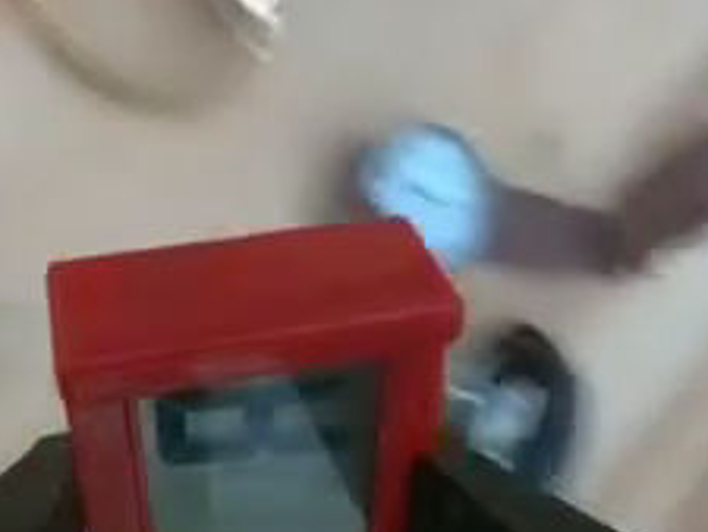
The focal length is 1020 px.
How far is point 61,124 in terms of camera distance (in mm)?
244

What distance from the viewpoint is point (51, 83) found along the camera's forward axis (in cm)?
24.3

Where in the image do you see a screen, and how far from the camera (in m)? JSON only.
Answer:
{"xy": [247, 492], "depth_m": 0.093}

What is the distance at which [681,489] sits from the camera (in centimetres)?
34.6

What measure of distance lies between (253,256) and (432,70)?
218mm

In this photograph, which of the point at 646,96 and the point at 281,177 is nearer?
the point at 281,177

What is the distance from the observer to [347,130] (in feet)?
0.942

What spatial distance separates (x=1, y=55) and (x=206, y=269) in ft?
0.551

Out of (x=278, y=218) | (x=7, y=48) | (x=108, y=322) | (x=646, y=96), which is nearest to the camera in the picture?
(x=108, y=322)

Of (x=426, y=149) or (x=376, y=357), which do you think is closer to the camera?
(x=376, y=357)

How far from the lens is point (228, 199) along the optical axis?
267mm

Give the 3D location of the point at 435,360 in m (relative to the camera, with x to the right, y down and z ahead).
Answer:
(0.007, 0.008, 0.091)

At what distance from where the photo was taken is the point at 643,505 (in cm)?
33.8

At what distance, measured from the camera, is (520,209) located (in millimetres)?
315

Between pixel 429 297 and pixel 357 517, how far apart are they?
0.024m

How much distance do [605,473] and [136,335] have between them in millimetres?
268

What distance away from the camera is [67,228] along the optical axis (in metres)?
0.243

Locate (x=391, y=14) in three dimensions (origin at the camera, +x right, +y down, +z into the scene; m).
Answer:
(0.009, -0.071, 0.296)
